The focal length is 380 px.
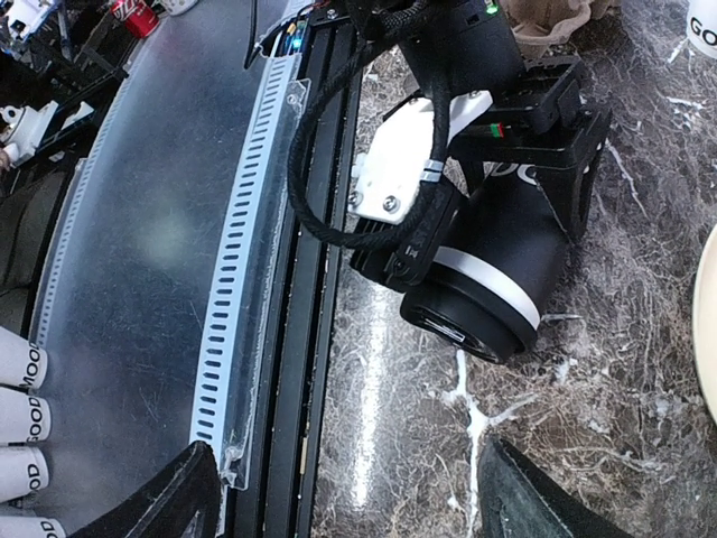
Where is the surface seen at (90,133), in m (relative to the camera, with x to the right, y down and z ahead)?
(-0.479, -0.252, 0.572)

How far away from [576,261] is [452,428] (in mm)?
145

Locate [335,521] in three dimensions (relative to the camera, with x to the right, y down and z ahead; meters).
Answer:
(-0.009, 0.185, 0.242)

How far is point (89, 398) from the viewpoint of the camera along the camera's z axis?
368mm

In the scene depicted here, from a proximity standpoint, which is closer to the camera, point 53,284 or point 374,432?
point 374,432

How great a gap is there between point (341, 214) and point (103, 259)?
32.9cm

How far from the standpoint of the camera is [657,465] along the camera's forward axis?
175 millimetres

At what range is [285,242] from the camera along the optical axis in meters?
0.330

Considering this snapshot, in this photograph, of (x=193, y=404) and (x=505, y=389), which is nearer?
(x=505, y=389)

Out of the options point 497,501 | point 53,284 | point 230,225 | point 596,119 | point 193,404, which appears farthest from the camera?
point 53,284

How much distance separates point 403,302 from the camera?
0.208m

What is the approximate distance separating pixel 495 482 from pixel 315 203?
0.279 meters

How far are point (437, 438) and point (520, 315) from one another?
0.111m

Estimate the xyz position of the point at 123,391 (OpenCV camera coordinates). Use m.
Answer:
(-0.239, 0.130, 0.348)

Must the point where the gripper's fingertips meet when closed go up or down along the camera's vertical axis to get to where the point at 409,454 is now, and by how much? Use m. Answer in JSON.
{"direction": "down", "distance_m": 0.074}

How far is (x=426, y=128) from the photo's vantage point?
0.478 ft

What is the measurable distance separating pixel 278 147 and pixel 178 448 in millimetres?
306

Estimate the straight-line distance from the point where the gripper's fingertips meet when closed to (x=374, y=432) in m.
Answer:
0.173

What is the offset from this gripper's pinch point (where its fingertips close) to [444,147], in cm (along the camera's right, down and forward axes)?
(3.7, -9.9, 4.6)

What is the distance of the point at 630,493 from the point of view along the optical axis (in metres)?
0.176

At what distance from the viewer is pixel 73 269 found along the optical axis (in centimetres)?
45.3

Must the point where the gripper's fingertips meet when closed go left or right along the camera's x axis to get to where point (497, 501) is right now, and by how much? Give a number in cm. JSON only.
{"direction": "right", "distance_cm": 3.9}

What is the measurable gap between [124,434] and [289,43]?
495mm

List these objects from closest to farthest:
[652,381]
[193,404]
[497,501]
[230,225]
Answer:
[497,501] → [652,381] → [193,404] → [230,225]

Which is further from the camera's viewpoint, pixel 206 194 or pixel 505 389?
pixel 206 194

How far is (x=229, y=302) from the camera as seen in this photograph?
331mm

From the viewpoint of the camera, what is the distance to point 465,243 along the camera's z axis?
0.632ft
